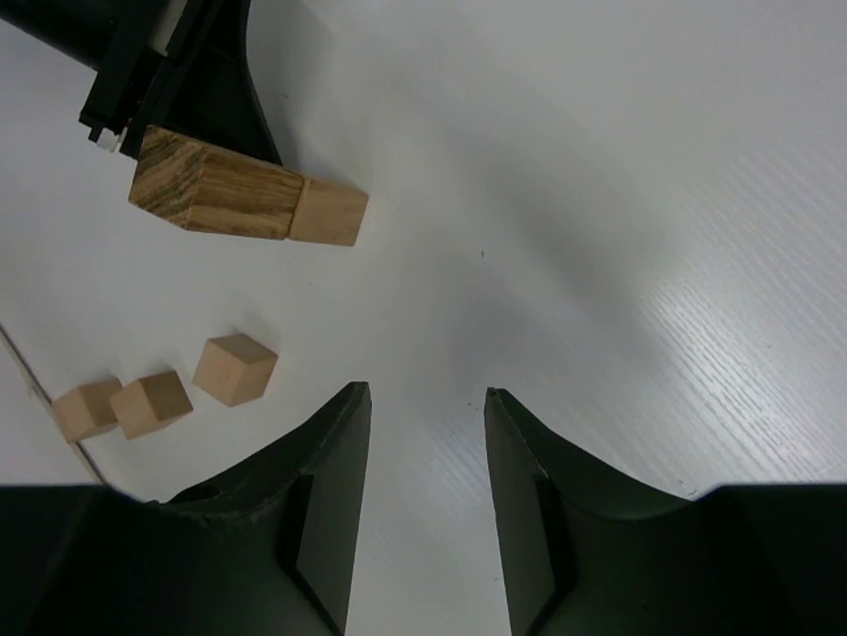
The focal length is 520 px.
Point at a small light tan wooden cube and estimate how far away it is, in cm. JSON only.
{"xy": [233, 371], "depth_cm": 28.8}
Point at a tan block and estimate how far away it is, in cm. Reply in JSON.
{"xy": [84, 411], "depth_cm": 32.9}
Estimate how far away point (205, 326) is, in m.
0.33
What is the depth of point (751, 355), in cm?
23.1
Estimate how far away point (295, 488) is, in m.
0.08
